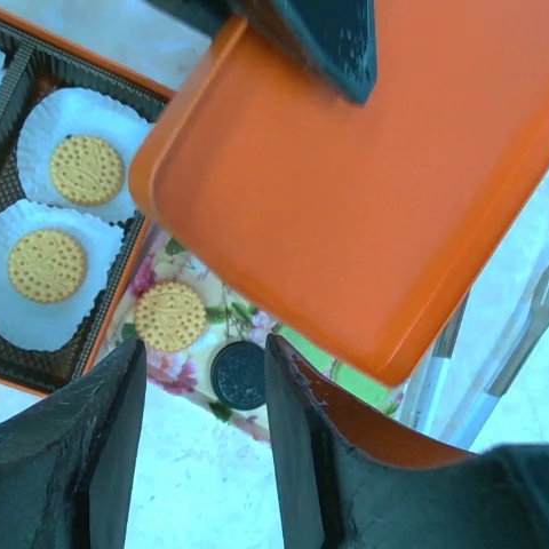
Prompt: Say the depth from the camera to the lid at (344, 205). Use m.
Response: 0.191

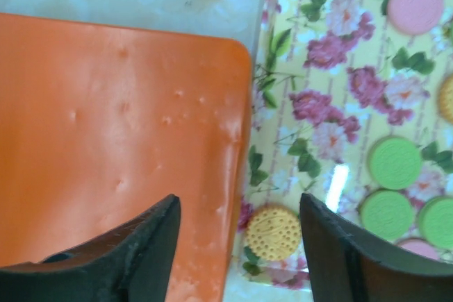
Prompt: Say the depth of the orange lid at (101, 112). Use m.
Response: 0.194

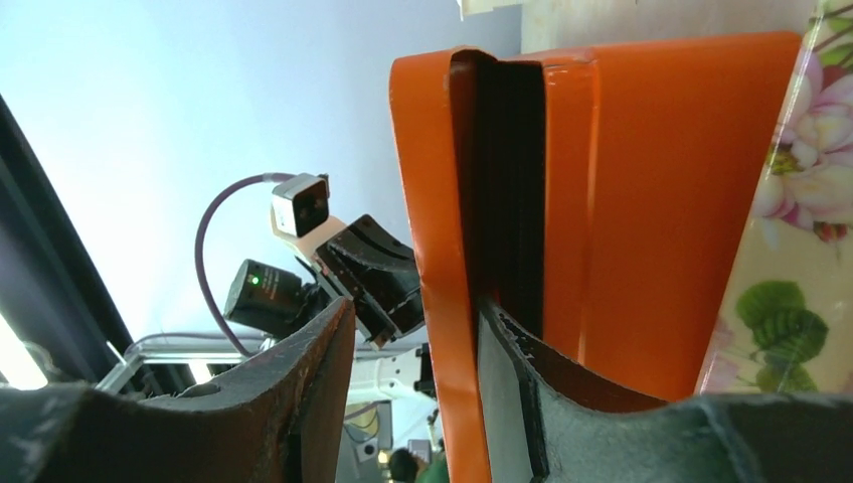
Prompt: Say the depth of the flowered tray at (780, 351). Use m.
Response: 0.107

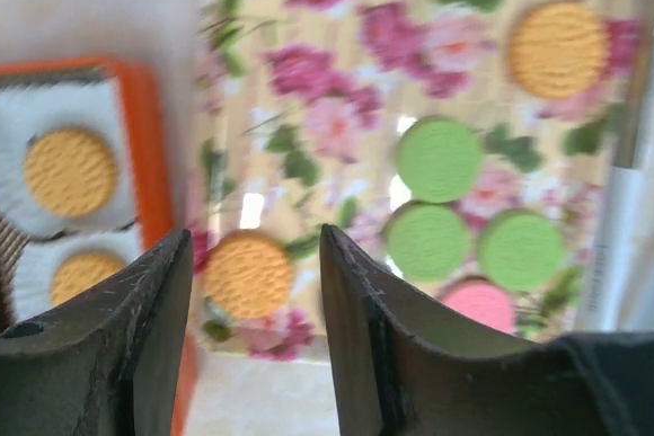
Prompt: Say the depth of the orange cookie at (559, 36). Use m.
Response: 0.244

